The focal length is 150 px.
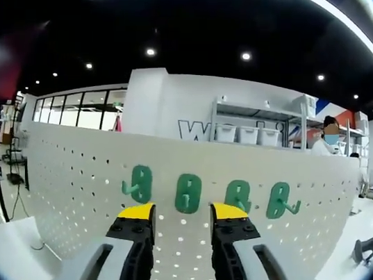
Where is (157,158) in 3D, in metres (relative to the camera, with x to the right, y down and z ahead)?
(-0.030, 0.019, 0.154)

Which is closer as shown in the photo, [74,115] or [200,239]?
[200,239]

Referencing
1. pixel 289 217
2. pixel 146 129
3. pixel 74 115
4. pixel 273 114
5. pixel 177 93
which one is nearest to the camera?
pixel 289 217

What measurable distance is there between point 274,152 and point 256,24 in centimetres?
249.8

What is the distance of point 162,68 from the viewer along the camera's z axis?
250.8 cm

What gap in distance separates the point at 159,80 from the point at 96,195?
8.596 feet

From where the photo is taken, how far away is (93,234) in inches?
6.39

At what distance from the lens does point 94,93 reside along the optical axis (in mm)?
3521

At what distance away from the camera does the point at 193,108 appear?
2.627 metres

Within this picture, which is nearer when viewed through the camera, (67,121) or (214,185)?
(214,185)

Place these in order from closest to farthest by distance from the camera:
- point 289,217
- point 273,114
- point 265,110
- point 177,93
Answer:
point 289,217, point 265,110, point 273,114, point 177,93

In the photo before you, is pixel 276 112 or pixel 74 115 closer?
pixel 276 112

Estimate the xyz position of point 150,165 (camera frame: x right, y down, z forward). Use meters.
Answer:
(-0.038, 0.027, 0.154)

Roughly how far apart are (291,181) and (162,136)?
2.592 m

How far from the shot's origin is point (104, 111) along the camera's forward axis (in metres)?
3.407

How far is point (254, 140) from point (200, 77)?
1597 millimetres

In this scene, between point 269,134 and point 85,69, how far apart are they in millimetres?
4738

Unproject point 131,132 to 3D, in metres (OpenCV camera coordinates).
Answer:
(-0.970, -0.133, 2.476)

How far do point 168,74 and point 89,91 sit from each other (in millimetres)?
2664

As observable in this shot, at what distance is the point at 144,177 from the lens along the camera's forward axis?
15.4cm

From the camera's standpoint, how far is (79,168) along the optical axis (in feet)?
0.559

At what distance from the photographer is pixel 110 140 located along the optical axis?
6.46 inches

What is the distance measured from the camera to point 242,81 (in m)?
2.570
